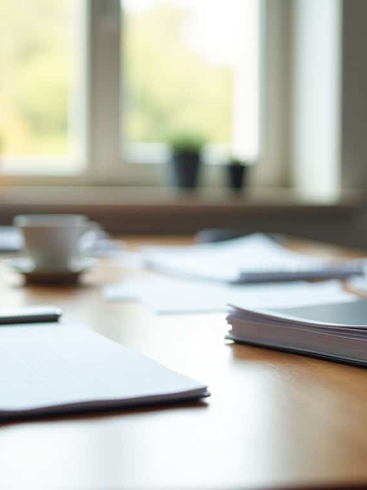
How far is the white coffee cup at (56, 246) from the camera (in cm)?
119.7
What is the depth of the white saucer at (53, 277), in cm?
116.5
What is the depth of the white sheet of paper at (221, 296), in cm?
101.0
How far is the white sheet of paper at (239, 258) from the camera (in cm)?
131.2
